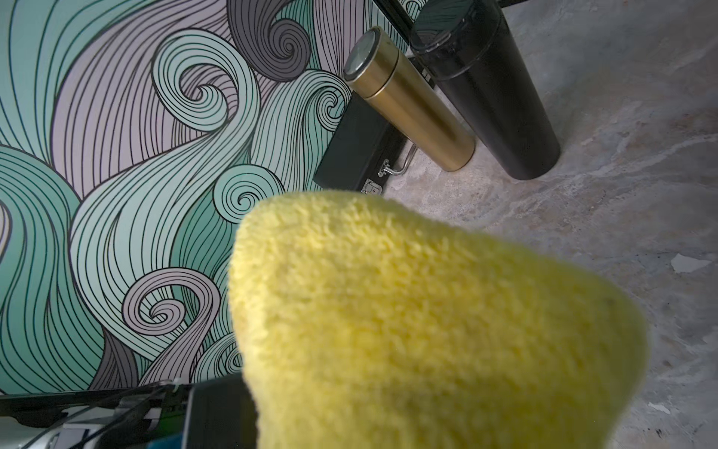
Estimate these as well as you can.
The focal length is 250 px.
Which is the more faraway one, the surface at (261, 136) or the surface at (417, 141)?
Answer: surface at (261, 136)
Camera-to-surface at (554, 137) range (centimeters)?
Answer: 29.8
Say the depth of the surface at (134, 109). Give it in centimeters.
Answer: 44.3
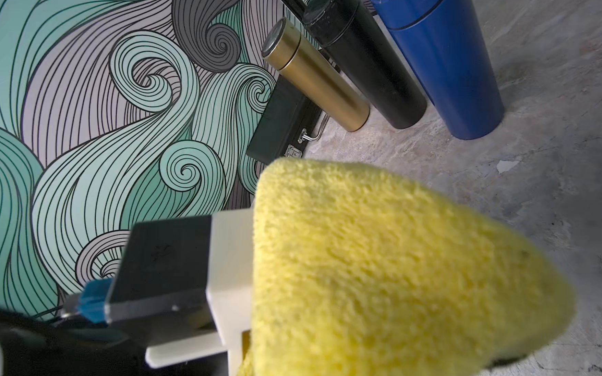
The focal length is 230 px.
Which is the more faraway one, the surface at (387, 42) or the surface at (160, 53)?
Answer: surface at (160, 53)
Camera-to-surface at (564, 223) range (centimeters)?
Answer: 21.8
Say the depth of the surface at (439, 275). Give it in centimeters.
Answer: 4.6
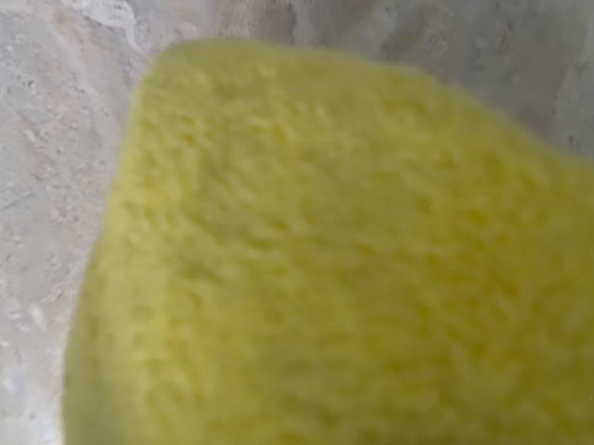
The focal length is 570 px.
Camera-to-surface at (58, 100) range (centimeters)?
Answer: 14.0
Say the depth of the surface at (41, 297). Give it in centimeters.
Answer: 14.7
